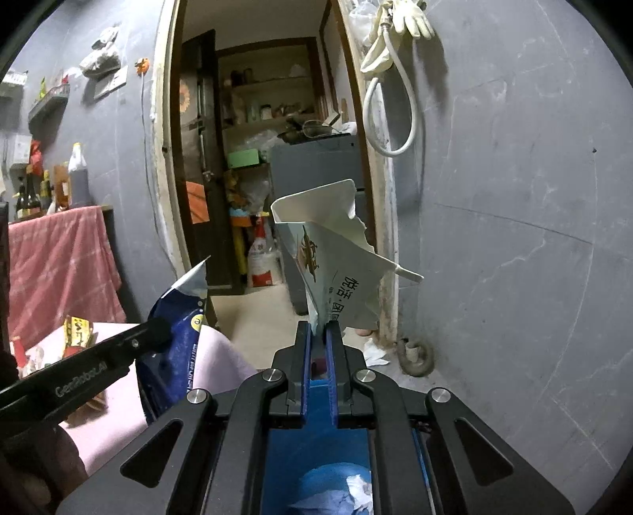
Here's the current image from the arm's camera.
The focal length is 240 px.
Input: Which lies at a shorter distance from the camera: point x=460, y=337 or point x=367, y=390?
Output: point x=367, y=390
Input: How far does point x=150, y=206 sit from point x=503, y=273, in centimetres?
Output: about 101.0 centimetres
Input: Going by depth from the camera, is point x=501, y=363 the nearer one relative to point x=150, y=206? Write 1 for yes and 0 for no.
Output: 1
